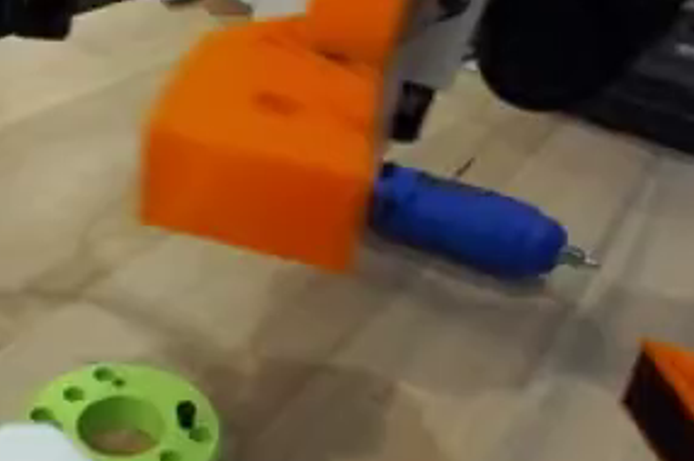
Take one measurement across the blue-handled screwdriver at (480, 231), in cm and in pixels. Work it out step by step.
Actual size ≈ 4.7 cm
Edge pixels: (469, 267), (494, 192)
Size in pixels = √((494 − 469)² + (267 − 192)²) = 79 px
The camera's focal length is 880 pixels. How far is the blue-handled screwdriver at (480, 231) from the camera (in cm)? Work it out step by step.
Distance from the camera = focal length × actual size / size in pixels = 880 × 4.7 / 79 = 52.4 cm
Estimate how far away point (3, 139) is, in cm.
59.5
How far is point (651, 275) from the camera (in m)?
0.55
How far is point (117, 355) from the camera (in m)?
0.42
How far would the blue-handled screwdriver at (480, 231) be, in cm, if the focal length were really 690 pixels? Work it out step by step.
Distance from the camera = focal length × actual size / size in pixels = 690 × 4.7 / 79 = 41.1 cm
